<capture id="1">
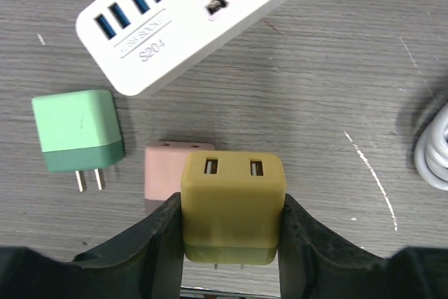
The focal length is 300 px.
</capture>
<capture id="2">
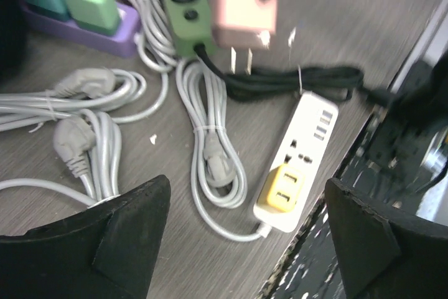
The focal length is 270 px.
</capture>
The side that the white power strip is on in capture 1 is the left.
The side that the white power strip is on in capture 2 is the right.
